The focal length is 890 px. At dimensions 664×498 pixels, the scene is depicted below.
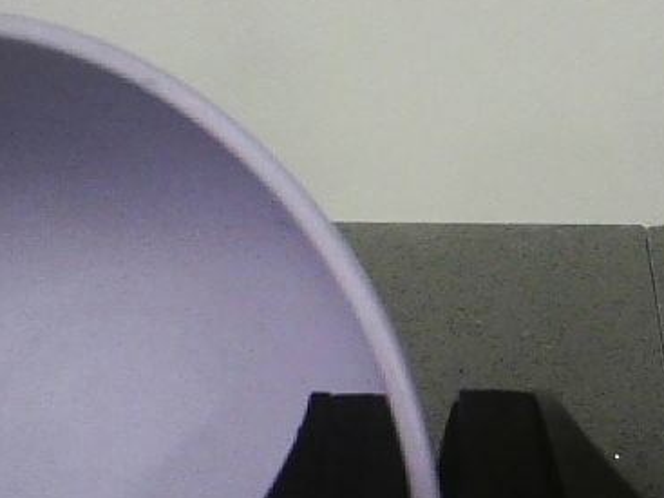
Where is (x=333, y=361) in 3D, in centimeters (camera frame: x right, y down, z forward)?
(0.0, 1.8, 14.4)

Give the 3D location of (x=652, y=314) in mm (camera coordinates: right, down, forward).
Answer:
(222, 46, 606)

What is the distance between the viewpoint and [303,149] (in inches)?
28.82

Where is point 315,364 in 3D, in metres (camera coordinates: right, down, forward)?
(-0.002, 0.019, 0.148)

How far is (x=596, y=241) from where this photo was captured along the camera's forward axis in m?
0.69

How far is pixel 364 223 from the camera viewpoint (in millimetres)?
755

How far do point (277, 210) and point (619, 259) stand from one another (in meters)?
0.57

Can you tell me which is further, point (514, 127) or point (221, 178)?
point (514, 127)

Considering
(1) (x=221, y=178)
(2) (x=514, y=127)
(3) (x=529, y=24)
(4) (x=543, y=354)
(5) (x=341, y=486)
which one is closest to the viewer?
(5) (x=341, y=486)

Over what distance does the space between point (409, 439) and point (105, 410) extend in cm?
8.8

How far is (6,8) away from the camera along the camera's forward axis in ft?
2.36

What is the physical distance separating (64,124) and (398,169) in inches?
23.16

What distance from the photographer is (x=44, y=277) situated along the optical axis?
0.17m

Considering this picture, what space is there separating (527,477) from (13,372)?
0.11m

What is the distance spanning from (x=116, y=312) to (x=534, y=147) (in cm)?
56.0

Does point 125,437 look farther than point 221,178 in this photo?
Yes

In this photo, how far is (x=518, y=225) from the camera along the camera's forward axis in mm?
721

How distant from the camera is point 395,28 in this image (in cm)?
65.5

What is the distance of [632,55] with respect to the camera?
62.6cm

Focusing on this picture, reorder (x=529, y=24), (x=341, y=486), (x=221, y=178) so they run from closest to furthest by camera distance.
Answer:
1. (x=341, y=486)
2. (x=221, y=178)
3. (x=529, y=24)

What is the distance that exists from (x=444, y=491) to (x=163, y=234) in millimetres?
78

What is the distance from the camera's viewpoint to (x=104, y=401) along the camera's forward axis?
17.2cm
